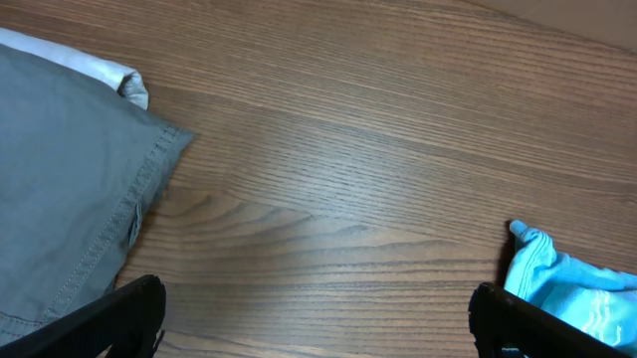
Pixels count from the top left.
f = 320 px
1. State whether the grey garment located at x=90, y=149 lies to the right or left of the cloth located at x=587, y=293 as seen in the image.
left
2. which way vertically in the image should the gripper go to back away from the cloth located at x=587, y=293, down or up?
up
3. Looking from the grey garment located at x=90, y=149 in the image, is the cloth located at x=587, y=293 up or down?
down
